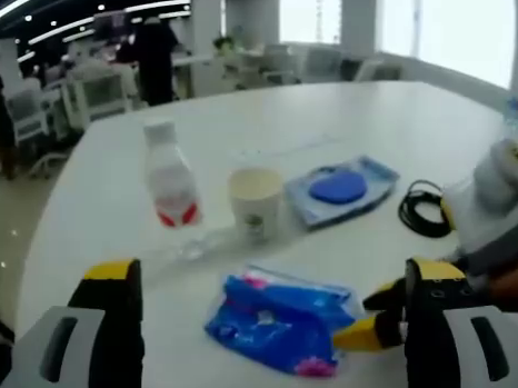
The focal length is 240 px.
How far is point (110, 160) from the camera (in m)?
0.488
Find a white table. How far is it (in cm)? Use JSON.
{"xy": [351, 123], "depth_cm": 67.8}
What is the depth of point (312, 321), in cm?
17.7
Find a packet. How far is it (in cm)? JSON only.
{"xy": [279, 321], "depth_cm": 18.3}
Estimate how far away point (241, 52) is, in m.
3.135
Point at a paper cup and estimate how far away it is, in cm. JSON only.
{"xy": [256, 199], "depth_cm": 25.7}
